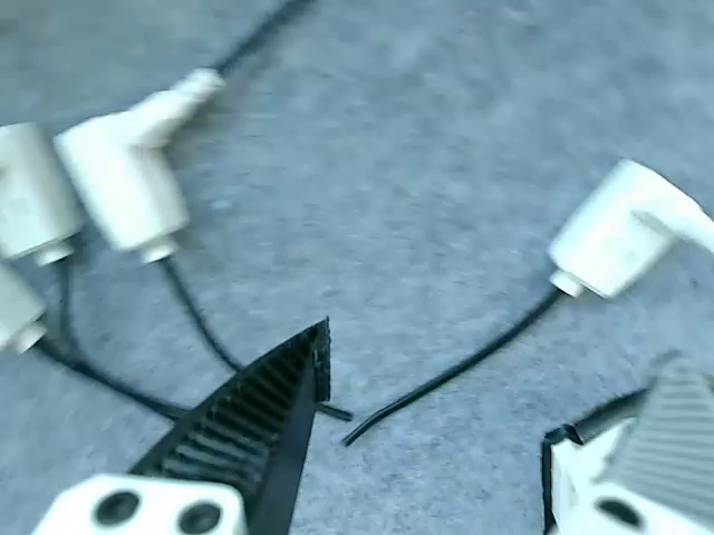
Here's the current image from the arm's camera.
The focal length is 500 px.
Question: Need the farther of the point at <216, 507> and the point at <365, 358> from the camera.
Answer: point at <365, 358>

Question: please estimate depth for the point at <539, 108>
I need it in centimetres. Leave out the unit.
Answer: 19.6

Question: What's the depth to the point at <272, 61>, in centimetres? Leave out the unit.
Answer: 19.5

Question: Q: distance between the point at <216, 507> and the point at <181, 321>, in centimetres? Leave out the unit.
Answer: 18.0

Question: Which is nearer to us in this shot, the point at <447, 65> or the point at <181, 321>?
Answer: point at <447, 65>

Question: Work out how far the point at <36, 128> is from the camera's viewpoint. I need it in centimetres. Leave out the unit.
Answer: 20.9

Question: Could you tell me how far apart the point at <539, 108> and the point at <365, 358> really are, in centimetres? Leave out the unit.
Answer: 13.4

